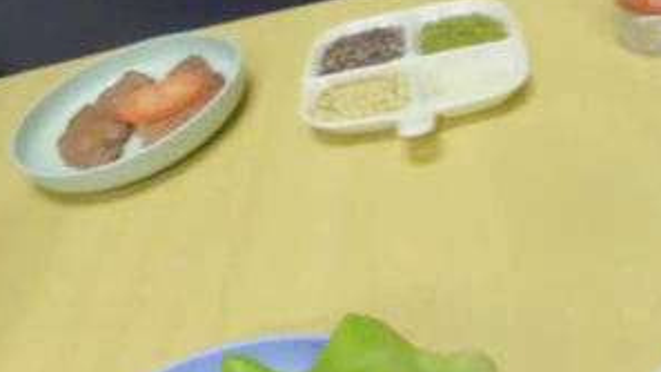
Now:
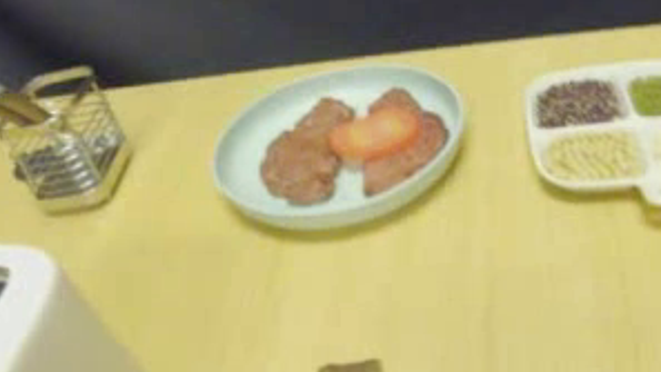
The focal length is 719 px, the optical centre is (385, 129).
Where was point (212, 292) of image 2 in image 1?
[1, 258]
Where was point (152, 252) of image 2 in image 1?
out of view
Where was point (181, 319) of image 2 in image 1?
out of view
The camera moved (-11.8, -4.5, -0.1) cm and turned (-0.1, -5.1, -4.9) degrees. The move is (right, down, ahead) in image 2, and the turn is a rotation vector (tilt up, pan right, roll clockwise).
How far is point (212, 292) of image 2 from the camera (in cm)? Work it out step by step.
Match in image 1: (1, 258)
Lens distortion: too large to triangulate
Estimated depth ~ 46.3 cm
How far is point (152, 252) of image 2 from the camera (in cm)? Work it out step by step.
Match in image 1: out of view, so can't triangulate
Estimated depth ~ 51.8 cm
